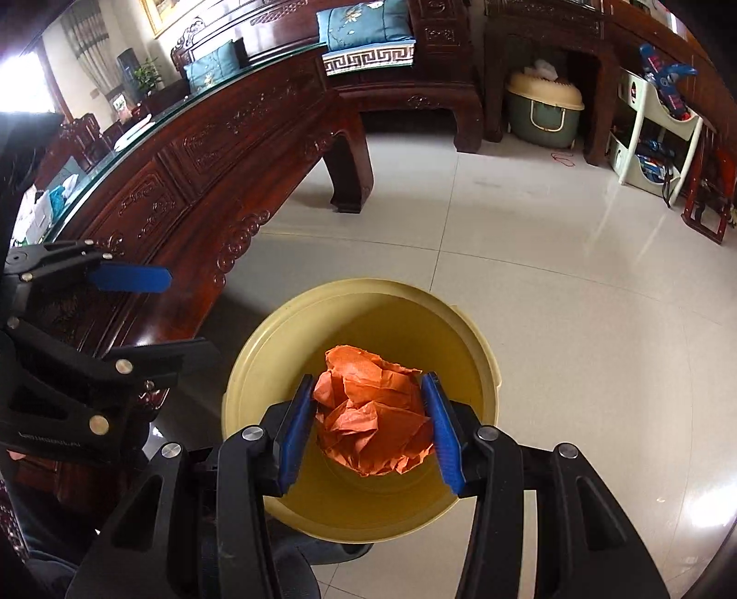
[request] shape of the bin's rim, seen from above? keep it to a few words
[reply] Round
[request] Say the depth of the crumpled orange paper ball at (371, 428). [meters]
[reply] 0.086 m
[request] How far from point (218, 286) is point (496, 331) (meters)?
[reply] 0.526 m
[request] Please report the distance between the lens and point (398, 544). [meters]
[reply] 0.372 m
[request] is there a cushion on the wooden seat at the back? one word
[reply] Yes
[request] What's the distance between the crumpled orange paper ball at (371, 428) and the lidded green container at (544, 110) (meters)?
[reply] 1.254 m
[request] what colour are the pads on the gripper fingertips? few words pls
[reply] Blue
